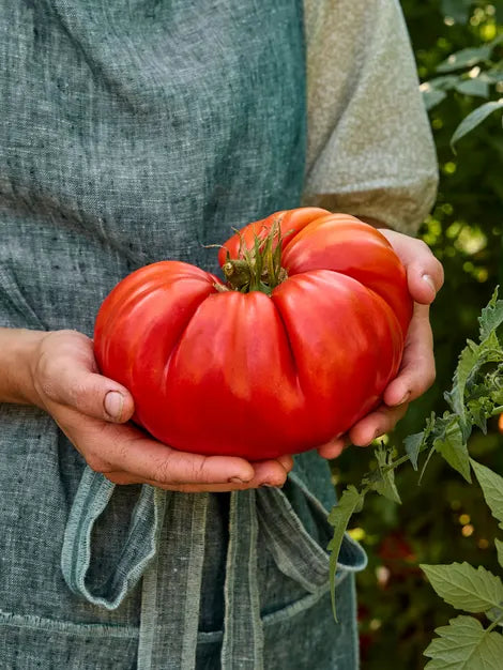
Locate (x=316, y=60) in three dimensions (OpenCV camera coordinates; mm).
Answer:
(80, -338, 1133)

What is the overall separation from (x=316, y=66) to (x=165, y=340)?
1.78 feet

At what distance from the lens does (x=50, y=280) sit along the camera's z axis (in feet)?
3.16

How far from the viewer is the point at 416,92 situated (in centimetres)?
117

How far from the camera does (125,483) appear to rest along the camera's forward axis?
862mm

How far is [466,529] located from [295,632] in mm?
1071

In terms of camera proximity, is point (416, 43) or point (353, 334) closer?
point (353, 334)

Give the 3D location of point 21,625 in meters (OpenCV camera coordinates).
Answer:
(-0.23, 0.29, 0.92)

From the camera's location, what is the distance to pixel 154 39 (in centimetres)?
100

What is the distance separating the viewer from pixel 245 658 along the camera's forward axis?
3.13ft

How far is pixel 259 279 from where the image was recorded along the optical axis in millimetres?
780

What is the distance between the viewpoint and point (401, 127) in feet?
3.77

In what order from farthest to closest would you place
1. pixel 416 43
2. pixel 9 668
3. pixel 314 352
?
pixel 416 43 > pixel 9 668 > pixel 314 352

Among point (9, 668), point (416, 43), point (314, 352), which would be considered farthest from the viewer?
point (416, 43)

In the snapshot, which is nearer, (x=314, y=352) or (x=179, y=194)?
(x=314, y=352)

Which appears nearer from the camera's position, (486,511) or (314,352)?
(314,352)

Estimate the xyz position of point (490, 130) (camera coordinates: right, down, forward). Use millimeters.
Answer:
(415, -355, 1595)

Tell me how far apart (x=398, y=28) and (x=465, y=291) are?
2.35ft

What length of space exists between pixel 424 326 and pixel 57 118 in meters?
0.43

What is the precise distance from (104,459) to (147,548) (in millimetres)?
128

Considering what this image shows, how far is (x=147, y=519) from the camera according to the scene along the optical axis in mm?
911

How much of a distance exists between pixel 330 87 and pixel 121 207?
1.13ft

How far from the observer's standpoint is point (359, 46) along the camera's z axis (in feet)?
3.73
